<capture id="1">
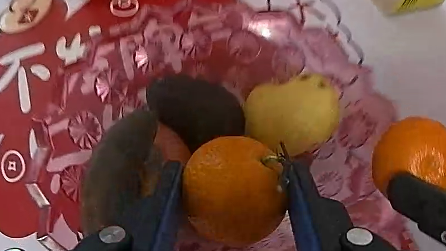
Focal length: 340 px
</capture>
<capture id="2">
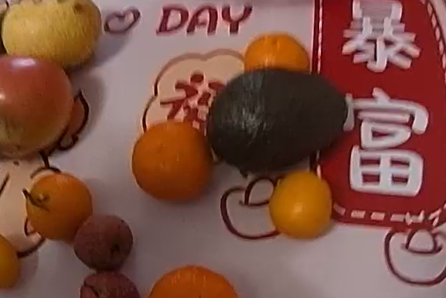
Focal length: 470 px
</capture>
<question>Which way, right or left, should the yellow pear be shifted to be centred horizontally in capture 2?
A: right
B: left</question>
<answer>A</answer>
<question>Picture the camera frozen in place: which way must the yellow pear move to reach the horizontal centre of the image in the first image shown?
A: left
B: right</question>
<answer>A</answer>
